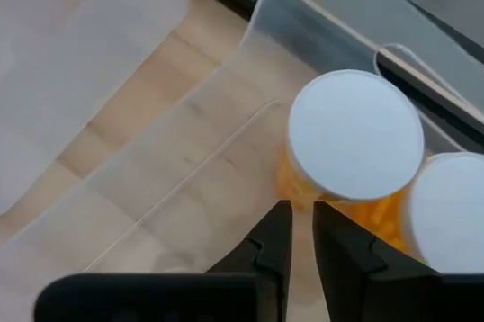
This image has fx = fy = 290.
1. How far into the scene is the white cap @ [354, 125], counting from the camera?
roughly 9.4 centimeters
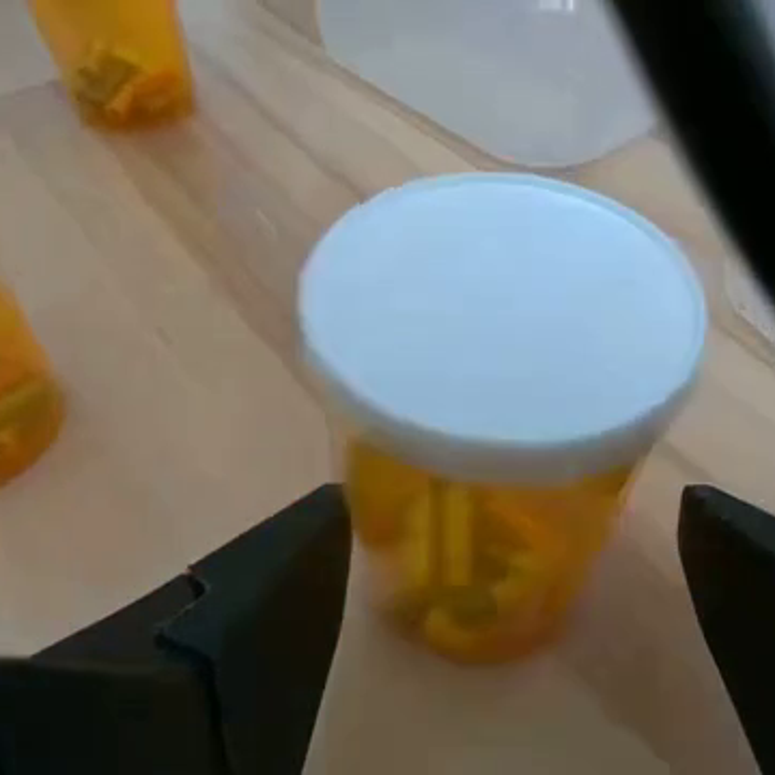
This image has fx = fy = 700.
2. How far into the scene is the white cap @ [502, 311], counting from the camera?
roughly 7.6 centimeters
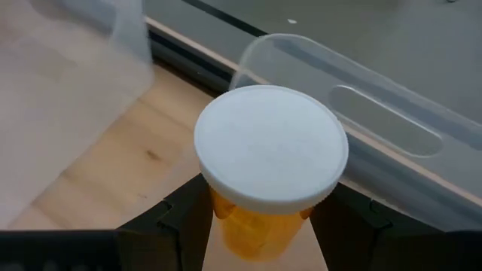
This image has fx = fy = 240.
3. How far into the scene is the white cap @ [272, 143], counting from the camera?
roughly 7.0 centimeters
